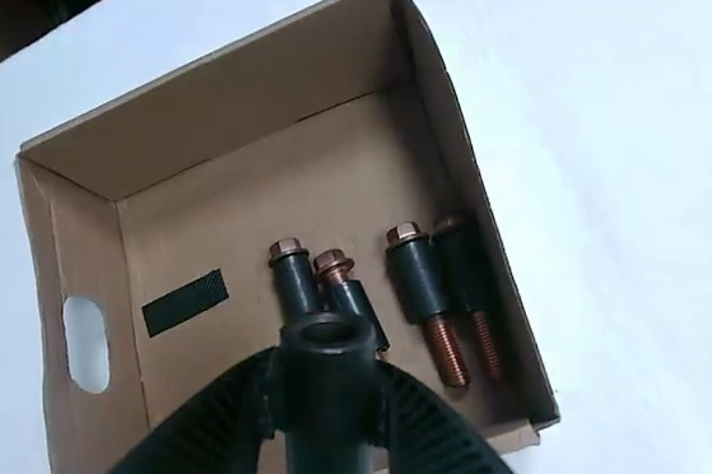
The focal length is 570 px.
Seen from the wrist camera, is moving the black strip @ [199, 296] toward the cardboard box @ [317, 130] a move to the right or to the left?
right

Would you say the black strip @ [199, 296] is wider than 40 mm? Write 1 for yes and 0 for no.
0

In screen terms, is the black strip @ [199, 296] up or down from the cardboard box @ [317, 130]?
down

